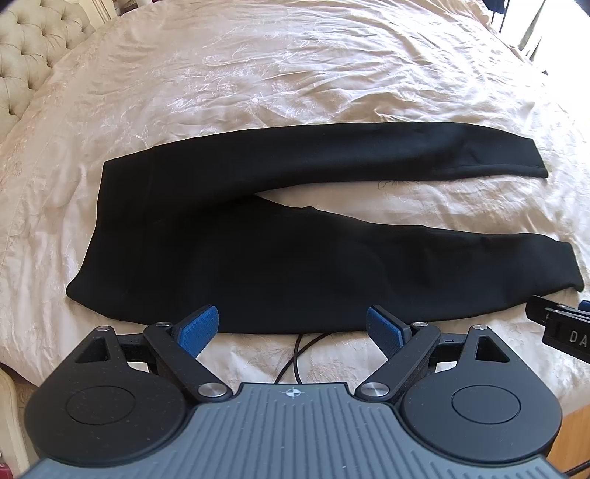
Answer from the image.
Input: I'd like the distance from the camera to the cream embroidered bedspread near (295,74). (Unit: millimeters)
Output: 473 mm
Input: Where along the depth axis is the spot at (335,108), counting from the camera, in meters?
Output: 0.433 m
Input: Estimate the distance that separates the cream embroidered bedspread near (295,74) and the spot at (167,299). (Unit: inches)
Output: 18.5 in
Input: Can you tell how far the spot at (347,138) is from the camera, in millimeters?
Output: 395 mm
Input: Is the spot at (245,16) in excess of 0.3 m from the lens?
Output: Yes
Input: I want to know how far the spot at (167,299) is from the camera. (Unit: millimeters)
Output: 329 mm
